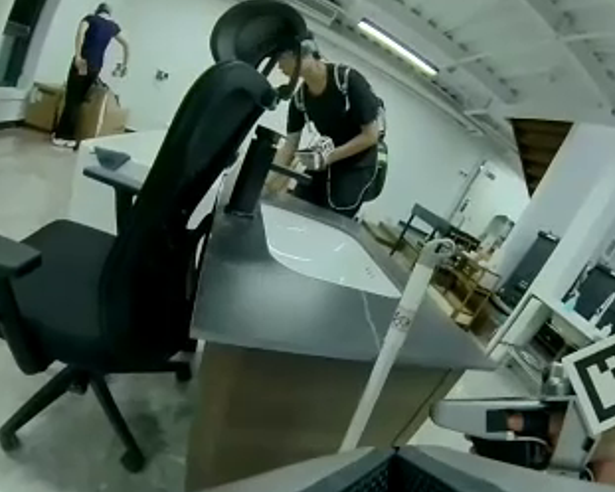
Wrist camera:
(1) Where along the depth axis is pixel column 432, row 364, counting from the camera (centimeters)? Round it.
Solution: around 37 centimeters
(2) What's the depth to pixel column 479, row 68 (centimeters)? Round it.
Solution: around 315 centimeters
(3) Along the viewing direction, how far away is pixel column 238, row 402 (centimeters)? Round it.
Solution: around 38 centimeters
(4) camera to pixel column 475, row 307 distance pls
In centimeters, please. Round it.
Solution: around 260 centimeters
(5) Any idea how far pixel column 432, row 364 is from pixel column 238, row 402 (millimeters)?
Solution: around 279 millimeters
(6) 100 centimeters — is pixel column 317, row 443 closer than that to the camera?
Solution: yes
